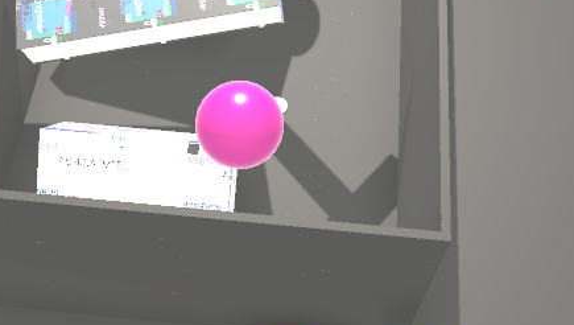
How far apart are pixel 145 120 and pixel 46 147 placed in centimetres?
14.7

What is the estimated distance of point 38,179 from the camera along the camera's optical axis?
2.398ft

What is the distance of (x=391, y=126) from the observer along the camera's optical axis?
862 millimetres

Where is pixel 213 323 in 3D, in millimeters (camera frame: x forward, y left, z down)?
(740, 66, 143)

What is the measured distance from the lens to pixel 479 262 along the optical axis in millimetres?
790

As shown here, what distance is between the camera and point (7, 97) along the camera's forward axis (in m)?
0.79

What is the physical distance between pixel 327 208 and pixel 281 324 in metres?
0.14

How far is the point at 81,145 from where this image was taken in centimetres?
72.6

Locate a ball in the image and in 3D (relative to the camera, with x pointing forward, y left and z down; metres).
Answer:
(239, 124), at (0.654, 0.038, -0.030)

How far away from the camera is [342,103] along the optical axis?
874mm

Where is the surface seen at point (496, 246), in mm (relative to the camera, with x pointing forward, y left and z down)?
(799, -201, 80)

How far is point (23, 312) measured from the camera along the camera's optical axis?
74.9 centimetres

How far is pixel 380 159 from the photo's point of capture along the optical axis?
0.84m
